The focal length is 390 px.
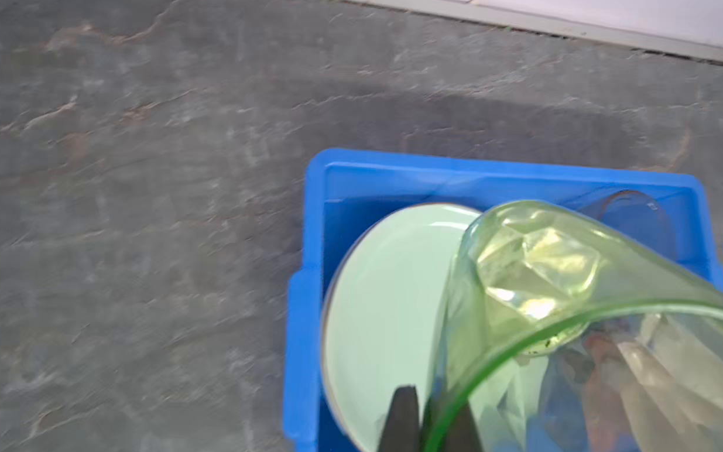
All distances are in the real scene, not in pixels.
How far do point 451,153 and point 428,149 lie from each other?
25 millimetres

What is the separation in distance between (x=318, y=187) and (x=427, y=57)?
0.733 feet

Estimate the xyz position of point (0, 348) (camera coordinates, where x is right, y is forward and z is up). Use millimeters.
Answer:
(-243, 323, -75)

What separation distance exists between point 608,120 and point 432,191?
279mm

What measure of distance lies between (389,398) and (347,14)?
34.0 cm

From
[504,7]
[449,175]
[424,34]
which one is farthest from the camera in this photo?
[504,7]

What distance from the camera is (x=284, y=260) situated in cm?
35.8

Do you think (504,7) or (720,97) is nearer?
(504,7)

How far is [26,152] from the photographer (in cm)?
34.0

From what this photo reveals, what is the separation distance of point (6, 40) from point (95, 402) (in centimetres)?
27.1

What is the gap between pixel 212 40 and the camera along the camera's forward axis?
0.373 m

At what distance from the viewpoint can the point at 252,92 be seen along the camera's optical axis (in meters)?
0.373

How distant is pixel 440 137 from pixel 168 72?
0.254 metres

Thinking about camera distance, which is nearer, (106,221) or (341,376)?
(341,376)

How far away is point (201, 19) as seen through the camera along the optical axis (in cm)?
37.5

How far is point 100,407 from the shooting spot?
0.327 meters

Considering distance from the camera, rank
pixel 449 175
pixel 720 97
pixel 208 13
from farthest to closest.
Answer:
pixel 720 97
pixel 208 13
pixel 449 175

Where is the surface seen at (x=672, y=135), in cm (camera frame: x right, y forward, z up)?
(40.8, 45.3, 11.0)

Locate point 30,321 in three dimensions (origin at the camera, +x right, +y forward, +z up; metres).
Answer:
(-0.229, 0.327, -0.060)

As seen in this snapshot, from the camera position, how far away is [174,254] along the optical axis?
1.136 ft

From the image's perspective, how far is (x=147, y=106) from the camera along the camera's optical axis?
358 millimetres

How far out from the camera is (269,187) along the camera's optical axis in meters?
0.364
